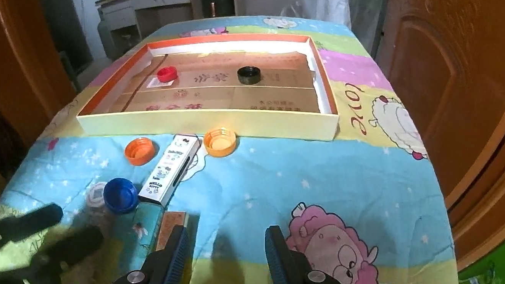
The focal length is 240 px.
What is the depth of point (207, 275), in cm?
15.0
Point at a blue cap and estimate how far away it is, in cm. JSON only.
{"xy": [121, 194], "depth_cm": 19.1}
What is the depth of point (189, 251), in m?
0.163
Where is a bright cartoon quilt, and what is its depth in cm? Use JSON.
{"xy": [328, 176], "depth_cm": 19.2}
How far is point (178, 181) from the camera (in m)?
0.202
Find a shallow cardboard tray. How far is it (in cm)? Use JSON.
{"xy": [210, 122], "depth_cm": 22.4}
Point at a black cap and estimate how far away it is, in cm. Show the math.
Pixel: (249, 75)
Opposite edges: (237, 75), (261, 75)
Size in pixels = 261 − 237 = 24 px
Physical size ≈ 3.0 cm
Distance from the camera = focal length × physical size ÷ size in pixels = 240 × 3.0 ÷ 24 = 30.0 cm
